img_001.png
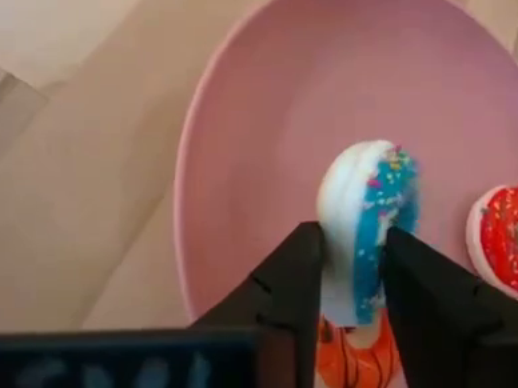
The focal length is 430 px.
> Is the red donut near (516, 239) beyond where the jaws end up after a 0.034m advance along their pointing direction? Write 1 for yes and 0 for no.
1
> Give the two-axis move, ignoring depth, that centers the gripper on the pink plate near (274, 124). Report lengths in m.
left 0.026m, up 0.017m
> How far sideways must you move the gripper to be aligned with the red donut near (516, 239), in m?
right 0.078m
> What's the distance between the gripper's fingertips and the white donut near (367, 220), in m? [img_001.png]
~0.012m
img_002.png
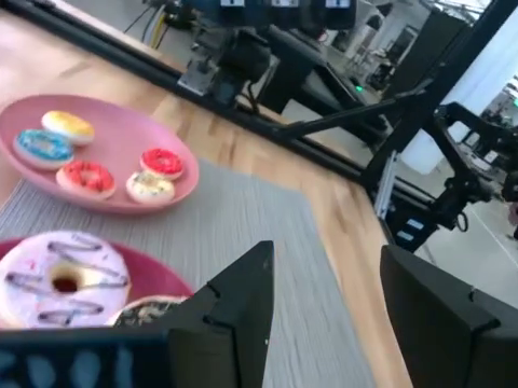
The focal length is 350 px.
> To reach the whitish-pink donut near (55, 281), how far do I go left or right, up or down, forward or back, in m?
left 0.173m, down 0.075m, forward 0.099m
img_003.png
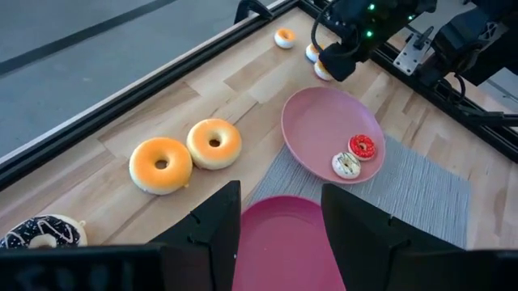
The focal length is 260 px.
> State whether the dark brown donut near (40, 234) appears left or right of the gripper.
left
